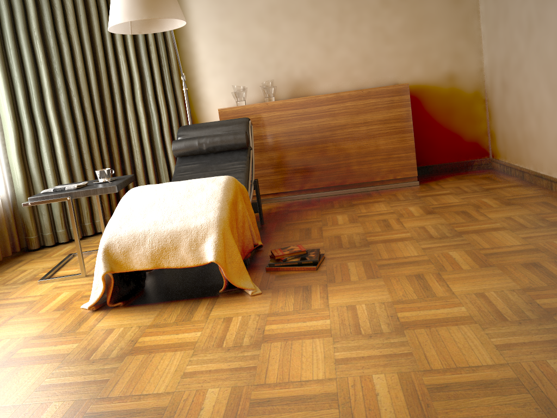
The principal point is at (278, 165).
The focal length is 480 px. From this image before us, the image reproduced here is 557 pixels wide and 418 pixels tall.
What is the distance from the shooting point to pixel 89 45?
3934mm

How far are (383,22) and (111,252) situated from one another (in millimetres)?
3333

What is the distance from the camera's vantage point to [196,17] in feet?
15.1

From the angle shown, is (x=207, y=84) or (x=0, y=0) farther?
(x=207, y=84)

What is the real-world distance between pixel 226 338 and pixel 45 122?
2697 mm

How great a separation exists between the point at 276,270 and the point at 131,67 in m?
2.54

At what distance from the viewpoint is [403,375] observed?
4.81 ft

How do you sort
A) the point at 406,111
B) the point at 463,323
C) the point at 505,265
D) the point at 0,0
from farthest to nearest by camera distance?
1. the point at 406,111
2. the point at 0,0
3. the point at 505,265
4. the point at 463,323

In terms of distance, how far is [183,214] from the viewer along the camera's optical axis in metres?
2.33

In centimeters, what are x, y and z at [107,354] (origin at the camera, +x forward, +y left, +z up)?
(186, 66, -73)

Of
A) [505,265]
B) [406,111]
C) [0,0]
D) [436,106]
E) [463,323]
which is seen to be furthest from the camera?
[436,106]

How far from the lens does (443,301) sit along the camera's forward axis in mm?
1923

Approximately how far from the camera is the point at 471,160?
15.1ft

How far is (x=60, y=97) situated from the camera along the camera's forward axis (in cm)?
378

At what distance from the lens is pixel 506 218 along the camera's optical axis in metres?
2.92

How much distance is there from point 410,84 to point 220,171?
2.16 m

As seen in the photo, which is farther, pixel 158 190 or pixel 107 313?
pixel 158 190

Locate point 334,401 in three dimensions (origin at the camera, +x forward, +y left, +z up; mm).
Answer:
(1386, -162, -679)

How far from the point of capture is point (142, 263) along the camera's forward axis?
7.34ft

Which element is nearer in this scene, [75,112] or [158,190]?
[158,190]

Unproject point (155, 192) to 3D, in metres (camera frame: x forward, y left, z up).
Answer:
(2.56, 0.65, -0.14)

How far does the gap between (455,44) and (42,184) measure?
377 cm

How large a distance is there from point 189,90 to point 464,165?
9.05 feet
